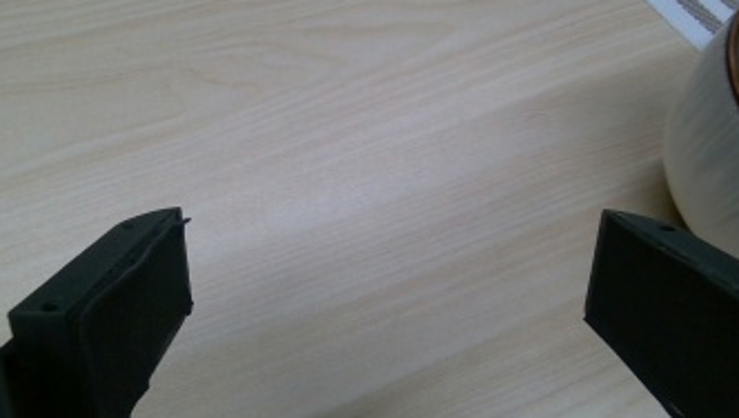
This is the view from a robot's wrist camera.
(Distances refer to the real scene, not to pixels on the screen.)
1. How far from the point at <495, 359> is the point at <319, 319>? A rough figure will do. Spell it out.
Fifty-eight millimetres
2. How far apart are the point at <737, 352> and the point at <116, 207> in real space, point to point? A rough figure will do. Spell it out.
One hundred seventy-four millimetres
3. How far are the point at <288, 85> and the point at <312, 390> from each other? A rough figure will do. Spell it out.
One hundred twenty-two millimetres
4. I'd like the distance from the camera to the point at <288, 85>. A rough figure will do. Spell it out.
Two hundred two millimetres
